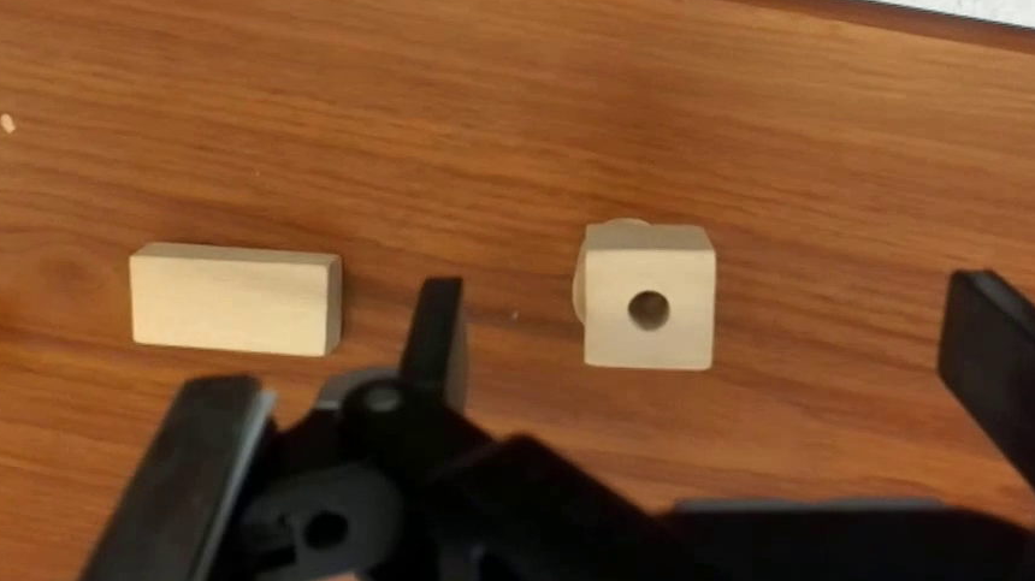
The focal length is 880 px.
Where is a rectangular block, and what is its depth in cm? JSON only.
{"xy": [225, 298], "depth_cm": 26.2}
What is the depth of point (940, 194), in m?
0.254
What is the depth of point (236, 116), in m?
0.266
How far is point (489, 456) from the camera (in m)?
0.094
